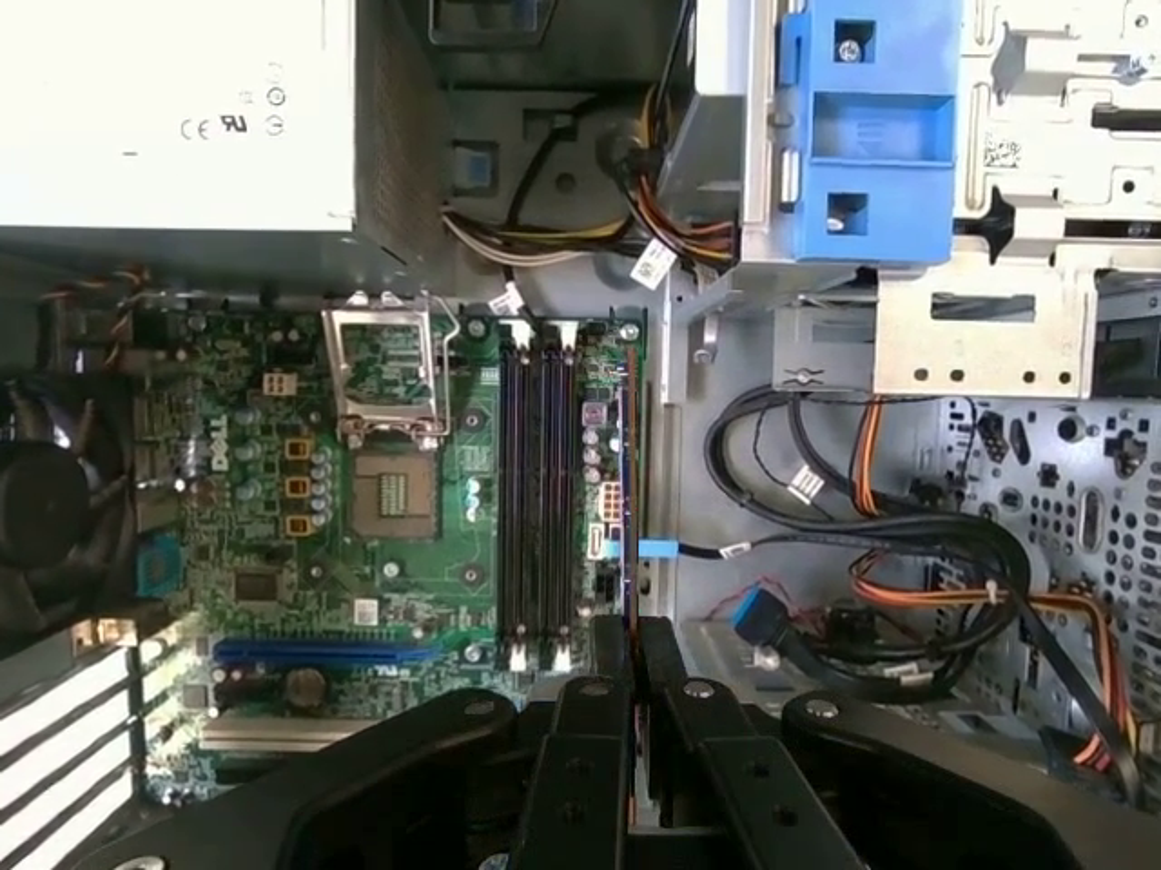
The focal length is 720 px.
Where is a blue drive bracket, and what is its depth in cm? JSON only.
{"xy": [868, 67], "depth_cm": 18.2}
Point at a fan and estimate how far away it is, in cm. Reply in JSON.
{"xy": [66, 435], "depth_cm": 25.6}
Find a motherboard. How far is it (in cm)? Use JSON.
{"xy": [385, 506], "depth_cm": 34.5}
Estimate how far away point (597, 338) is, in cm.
34.0
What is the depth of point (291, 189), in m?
0.194
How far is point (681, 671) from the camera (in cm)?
13.0
